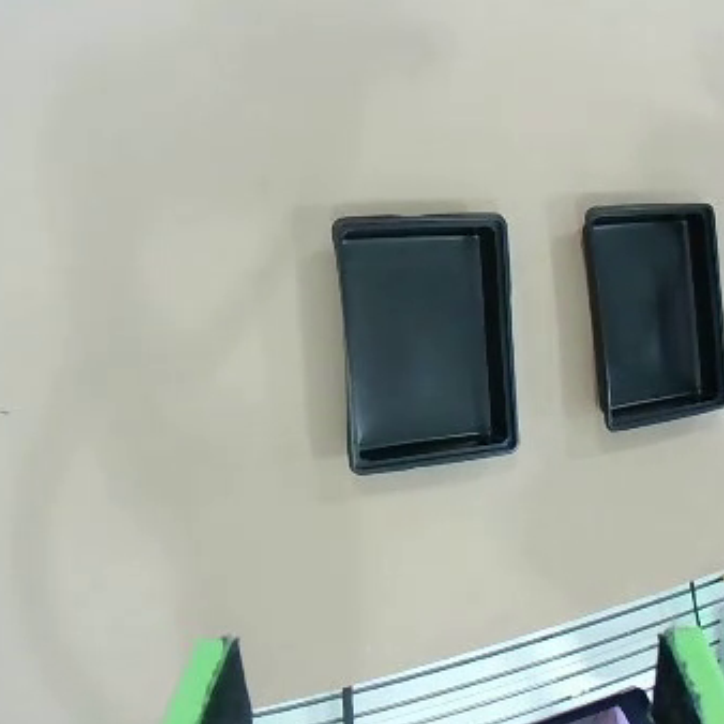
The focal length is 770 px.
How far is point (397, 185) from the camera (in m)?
0.585
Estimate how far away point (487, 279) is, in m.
0.610
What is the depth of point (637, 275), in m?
0.670
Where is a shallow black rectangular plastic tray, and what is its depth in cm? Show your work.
Location: (423, 279)
Endpoints: (418, 216), (435, 464)
Size in pixels = √((435 - 418)² + (464 - 216)²) = 249 px
Real size ≈ 19.0 cm
Depth = focal length × real size / size in pixels = 770 × 19.0 / 249 = 58.8 cm
